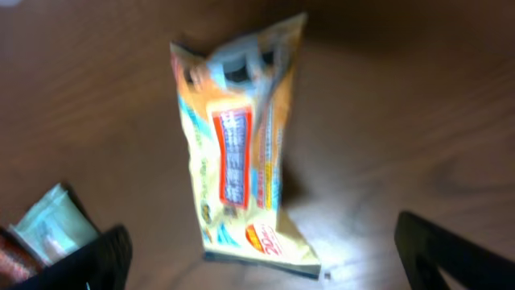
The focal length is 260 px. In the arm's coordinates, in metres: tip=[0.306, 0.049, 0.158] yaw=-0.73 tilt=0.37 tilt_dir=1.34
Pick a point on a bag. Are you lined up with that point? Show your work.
Bag: at (241, 153)
Spot straight below the gripper: (280, 178)
Offset right in the picture: about -0.036 m
Offset up in the picture: about 0.013 m
Picture right, in the arm's axes = (cos(yaw), sin(yaw)) = (cos(-0.73), sin(-0.73)) = (0.745, -0.667)
Picture up, in the arm's axes = (-sin(yaw), cos(yaw)) = (0.667, 0.745)
Move = offset right * picture right + offset up * picture up = -0.036 * (0.745, -0.667) + 0.013 * (0.667, 0.745) = (-0.018, 0.034) m
Goal = tip + move = (0.306, 0.049) + (-0.018, 0.034) = (0.288, 0.083) m
Length of the move = sqrt((-0.018)^2 + 0.034^2) = 0.038 m
Lined up (within 0.02 m)? 0.038 >= 0.02, so no
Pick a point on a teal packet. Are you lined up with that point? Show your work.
Teal packet: at (48, 229)
Spot straight below the gripper: (280, 178)
Offset right in the picture: about -0.267 m
Offset up in the picture: about -0.086 m
Picture right, in the arm's axes = (cos(yaw), sin(yaw)) = (cos(-0.73), sin(-0.73)) = (0.745, -0.667)
Picture up, in the arm's axes = (-sin(yaw), cos(yaw)) = (0.667, 0.745)
Move = offset right * picture right + offset up * picture up = -0.267 * (0.745, -0.667) + (-0.086) * (0.667, 0.745) = (-0.256, 0.114) m
Goal = tip + move = (0.306, 0.049) + (-0.256, 0.114) = (0.050, 0.163) m
Length of the move = sqrt((-0.256)^2 + 0.114^2) = 0.280 m
Lined up (within 0.02 m)? 0.280 >= 0.02, so no
